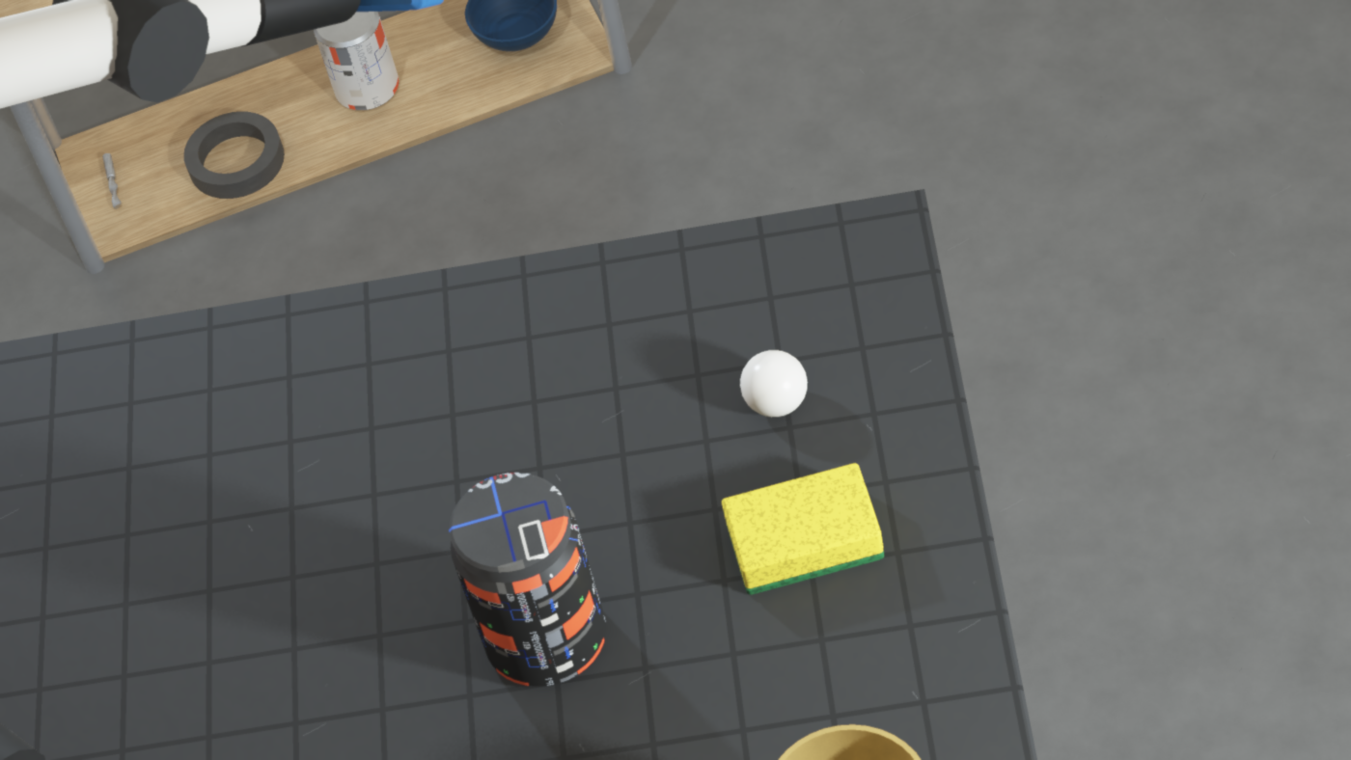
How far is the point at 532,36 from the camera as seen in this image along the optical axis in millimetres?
3309

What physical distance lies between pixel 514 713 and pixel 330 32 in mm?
1623

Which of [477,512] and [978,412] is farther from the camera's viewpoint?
[978,412]

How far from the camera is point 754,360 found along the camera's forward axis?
1856 millimetres

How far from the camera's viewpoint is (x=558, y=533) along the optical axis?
1687mm

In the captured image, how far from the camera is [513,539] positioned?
168.9 cm

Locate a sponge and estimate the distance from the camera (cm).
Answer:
(803, 529), 178.5 cm

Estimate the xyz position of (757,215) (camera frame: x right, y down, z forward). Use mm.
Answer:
(87, -176, 3167)

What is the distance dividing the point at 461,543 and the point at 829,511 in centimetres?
23.6

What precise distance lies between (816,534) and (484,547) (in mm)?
214

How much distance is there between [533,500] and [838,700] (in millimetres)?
217

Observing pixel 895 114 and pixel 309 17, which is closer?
pixel 309 17

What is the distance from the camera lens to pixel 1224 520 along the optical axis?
2.850m

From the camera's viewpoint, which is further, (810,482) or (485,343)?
(485,343)

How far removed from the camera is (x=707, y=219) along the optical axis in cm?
317.4

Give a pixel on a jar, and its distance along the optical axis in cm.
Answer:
(527,579), 168.9 cm

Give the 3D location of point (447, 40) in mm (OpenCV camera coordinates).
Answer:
(-260, -388, 3381)

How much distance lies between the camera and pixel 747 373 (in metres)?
1.853

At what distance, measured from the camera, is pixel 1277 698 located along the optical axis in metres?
2.724
